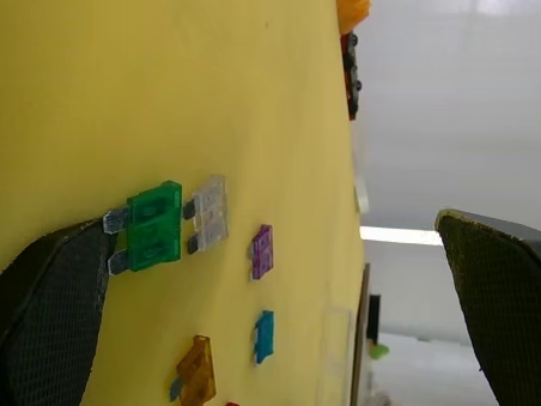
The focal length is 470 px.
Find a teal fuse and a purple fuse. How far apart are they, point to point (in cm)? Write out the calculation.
Teal fuse: pixel (262, 334), depth ≈ 20.1 cm
Purple fuse: pixel (260, 253), depth ≈ 18.9 cm
Gap across the image ≈ 3.7 cm
Depth gap = 20.1 − 18.9 = 1.2 cm
Distance = √(gap across the image² + depth gap²) = √(3.7² + 1.2²) = 3.9 cm
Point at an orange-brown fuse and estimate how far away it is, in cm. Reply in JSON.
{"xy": [194, 376], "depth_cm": 13.1}
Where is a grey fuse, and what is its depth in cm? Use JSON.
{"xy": [207, 211], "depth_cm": 13.7}
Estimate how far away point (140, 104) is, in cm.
10.8
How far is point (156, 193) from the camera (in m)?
0.103
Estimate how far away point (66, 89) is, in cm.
8.5
